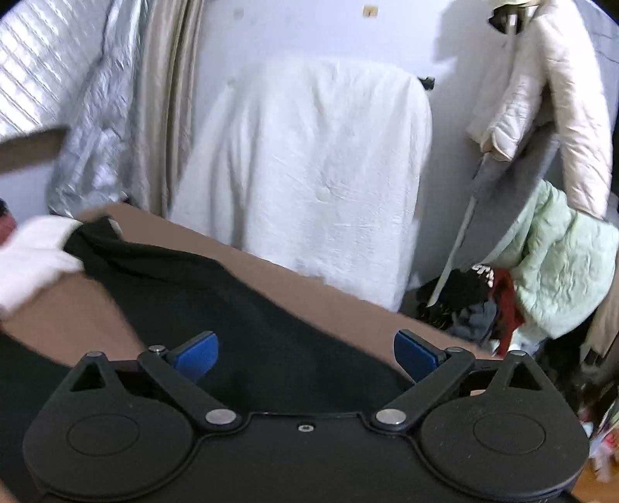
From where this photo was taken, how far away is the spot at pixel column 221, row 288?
About 54.9 centimeters
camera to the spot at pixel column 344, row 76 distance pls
About 62.3 centimeters
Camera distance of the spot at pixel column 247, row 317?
About 49.8 centimeters
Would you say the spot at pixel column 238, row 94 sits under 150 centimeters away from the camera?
Yep
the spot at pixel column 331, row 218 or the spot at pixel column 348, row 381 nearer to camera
The spot at pixel column 348, row 381
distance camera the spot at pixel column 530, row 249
About 63.9 centimeters
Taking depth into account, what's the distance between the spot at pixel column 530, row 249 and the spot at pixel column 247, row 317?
About 77.3 centimeters
